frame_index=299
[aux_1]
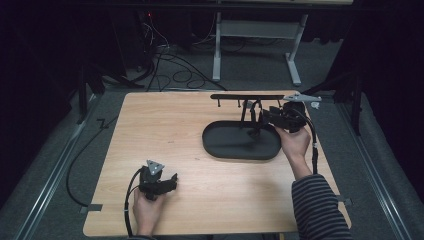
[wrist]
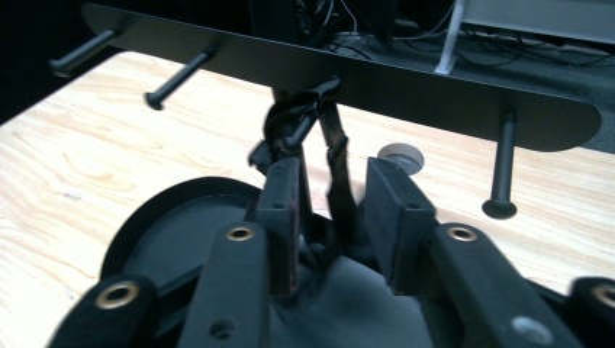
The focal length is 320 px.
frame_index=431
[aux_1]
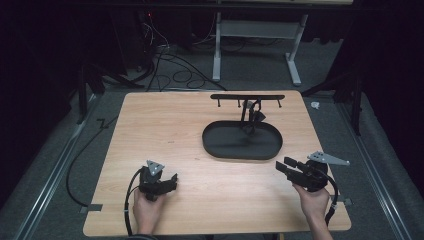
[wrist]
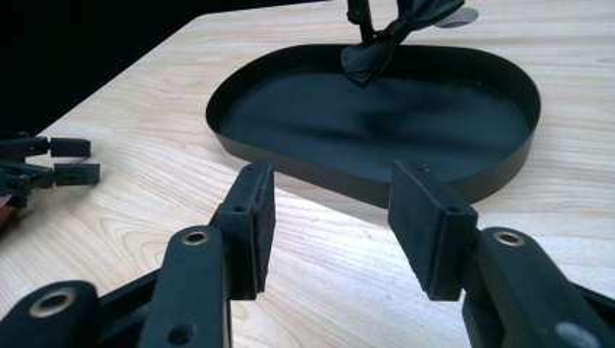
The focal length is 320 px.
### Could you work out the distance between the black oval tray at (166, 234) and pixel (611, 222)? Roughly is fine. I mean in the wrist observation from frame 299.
40 cm.

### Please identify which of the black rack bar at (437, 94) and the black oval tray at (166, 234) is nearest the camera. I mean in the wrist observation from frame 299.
The black rack bar.

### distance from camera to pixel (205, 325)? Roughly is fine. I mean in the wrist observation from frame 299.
5 cm.

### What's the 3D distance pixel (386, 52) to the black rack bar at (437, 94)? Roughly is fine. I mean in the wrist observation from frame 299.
169 cm.

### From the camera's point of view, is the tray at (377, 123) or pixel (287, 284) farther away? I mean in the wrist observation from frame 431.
The tray at (377, 123).

